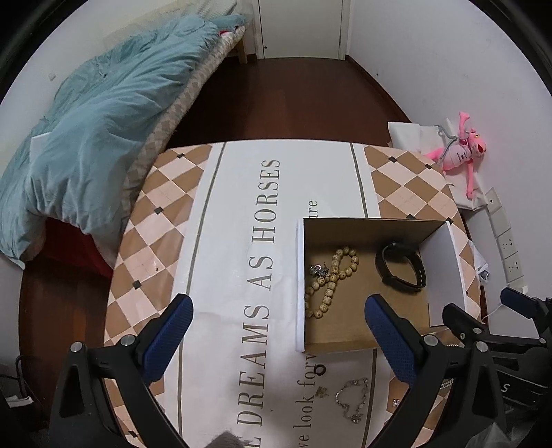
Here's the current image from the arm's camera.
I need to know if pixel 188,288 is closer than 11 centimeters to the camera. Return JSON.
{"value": false}
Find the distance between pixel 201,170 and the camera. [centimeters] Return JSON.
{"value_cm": 32.2}
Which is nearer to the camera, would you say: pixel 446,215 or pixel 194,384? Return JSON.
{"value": "pixel 194,384"}
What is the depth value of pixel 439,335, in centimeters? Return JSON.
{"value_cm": 19.1}
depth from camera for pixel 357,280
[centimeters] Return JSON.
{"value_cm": 23.3}
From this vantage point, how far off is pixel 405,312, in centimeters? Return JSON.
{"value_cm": 20.9}
